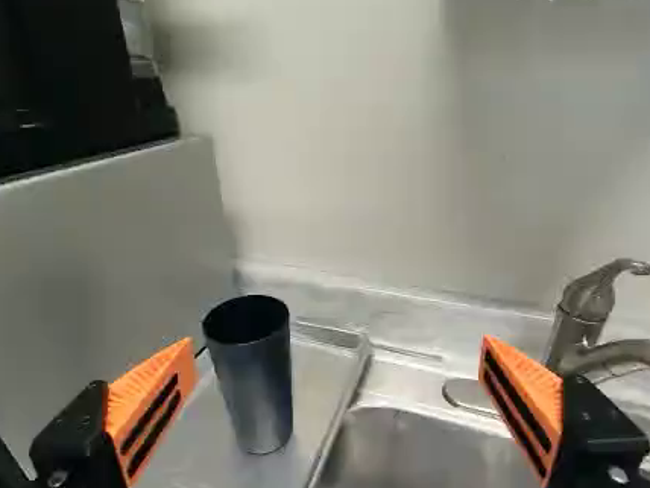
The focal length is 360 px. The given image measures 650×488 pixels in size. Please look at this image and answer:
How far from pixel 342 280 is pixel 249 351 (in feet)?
0.892

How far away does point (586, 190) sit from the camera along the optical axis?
43.0 cm

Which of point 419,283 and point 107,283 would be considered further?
point 419,283

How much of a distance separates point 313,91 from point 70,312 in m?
0.379

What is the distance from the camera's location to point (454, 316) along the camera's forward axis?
0.527 metres

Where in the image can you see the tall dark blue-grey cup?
(252, 374)

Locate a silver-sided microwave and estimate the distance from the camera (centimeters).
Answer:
(64, 297), 31.8 centimeters

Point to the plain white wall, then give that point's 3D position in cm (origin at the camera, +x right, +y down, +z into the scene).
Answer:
[336, 84], at (1.5, -20.6, 48.1)

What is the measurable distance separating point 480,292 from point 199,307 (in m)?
0.409

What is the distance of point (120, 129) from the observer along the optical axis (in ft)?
1.284

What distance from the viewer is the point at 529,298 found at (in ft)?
1.657

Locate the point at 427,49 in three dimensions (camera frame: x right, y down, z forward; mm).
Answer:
(120, -227, 432)

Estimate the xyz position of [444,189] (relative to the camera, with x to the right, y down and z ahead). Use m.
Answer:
(0.161, -0.073, 0.487)

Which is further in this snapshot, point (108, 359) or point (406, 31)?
point (406, 31)

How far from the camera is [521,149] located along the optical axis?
43.8 centimetres

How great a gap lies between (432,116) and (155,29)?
1.343 feet

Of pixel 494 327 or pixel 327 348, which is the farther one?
pixel 327 348

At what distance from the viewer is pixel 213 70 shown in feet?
1.741

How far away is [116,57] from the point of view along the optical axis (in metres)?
0.375

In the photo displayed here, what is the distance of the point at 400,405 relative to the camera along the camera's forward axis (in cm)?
46.6
